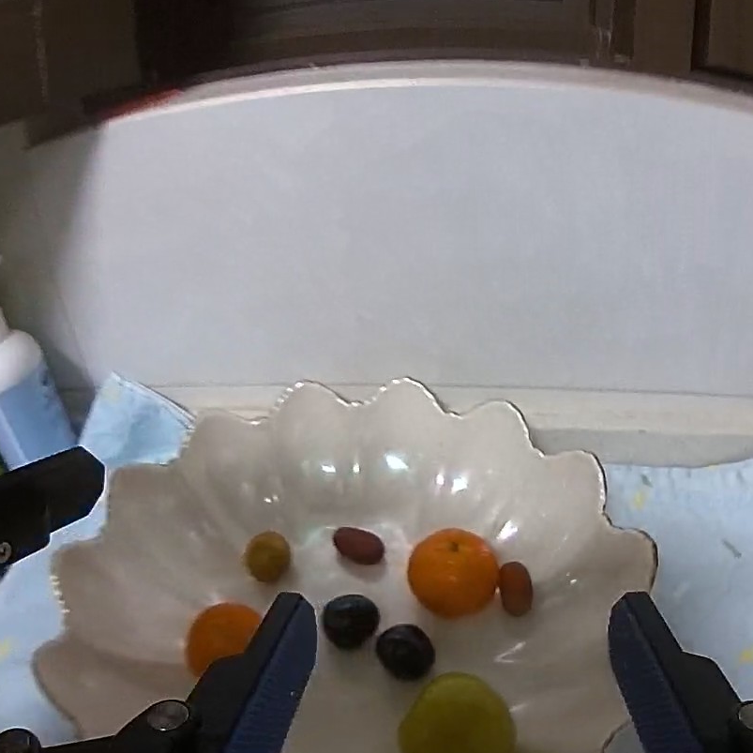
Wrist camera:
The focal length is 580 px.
is the small orange fruit at 451,571 thinner than 10 centimetres across
Write 1 for yes and 0 for no.
Answer: 1
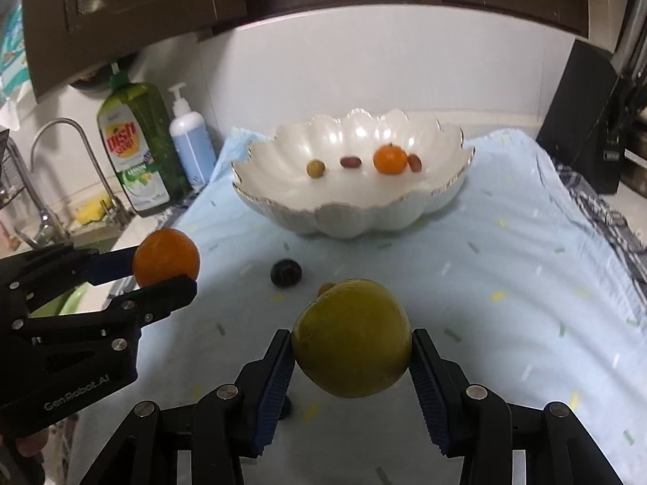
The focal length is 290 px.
is the green fruit thinner than 8.5 centimetres across
Write 1 for yes and 0 for no.
Answer: 1
